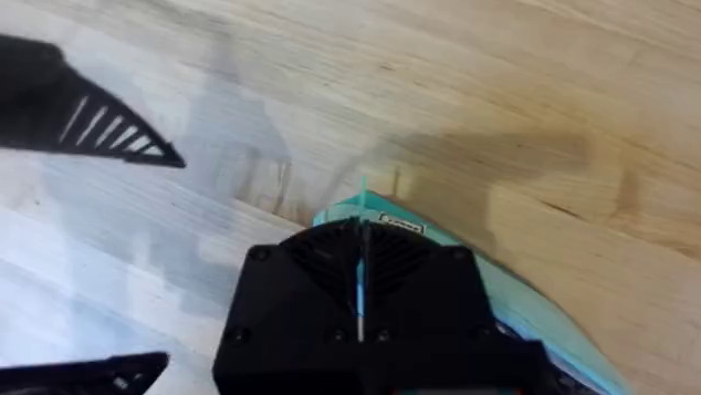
[request] Between the surface at (501, 281) and the surface at (19, 175), which is further from where the shot was taken? Reply in plain English.
[reply] Looking at the surface at (19, 175) and the surface at (501, 281), the one further back is the surface at (19, 175).
[request] Work out how far the surface at (322, 200) is from the camera's viewpoint. Reply in plain English.
[reply] From the lens, the surface at (322, 200) is about 33.6 centimeters away.
[request] Estimate how far from the lens the surface at (521, 188) is. Reply in plain English.
[reply] Looking through the camera, the surface at (521, 188) is about 31.3 centimeters away.
[request] How far is it from the surface at (19, 175) over to the surface at (322, 200)? Reply in plain English.
[reply] From the surface at (19, 175) to the surface at (322, 200) it is 28.6 centimeters.
[request] Any idea how far the surface at (593, 148) is from the surface at (521, 188)? Reply in plain English.
[reply] A straight line from the surface at (593, 148) to the surface at (521, 188) would be 6.1 centimeters long.
[request] Does the gap between the lens and the surface at (247, 20) exceed 70 centimeters?
[reply] no
[request] is the surface at (593, 148) closer than 20 centimeters to the camera
[reply] no
